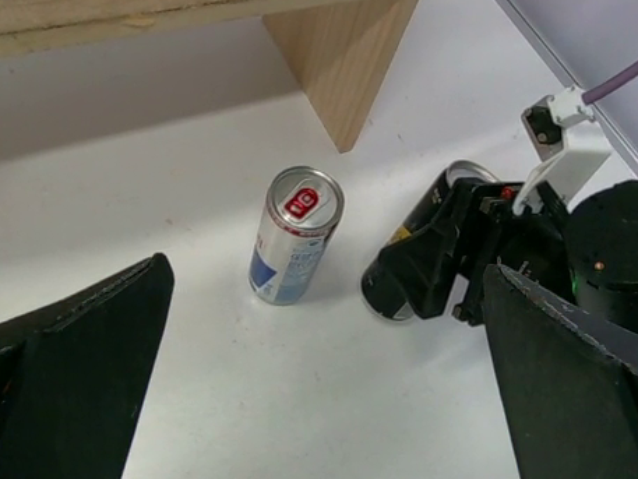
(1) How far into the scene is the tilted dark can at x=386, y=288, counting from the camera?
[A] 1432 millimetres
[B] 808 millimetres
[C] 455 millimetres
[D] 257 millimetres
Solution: [C]
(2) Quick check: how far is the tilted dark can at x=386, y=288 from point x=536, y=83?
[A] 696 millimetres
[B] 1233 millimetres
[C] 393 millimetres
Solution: [C]
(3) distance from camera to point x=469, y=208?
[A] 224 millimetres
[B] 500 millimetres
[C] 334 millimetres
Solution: [C]
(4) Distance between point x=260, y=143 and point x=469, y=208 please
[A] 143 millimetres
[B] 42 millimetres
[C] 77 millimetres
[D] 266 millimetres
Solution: [D]
